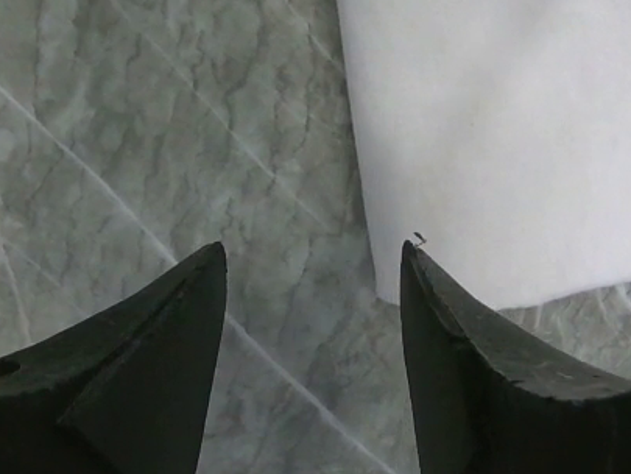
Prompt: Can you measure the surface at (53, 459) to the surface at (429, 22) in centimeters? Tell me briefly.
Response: Just about 12.6 cm.

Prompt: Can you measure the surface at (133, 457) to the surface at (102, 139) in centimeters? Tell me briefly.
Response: Just about 10.9 cm.

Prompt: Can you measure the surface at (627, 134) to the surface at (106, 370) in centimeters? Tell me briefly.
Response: Just about 14.1 cm.

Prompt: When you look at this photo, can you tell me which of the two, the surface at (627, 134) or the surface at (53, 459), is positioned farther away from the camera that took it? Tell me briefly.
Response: The farther one is the surface at (627, 134).

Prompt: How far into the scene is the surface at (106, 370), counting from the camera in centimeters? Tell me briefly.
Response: About 7.8 cm.

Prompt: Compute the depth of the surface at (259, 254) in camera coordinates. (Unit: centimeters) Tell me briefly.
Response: Somewhere near 18.6 cm.

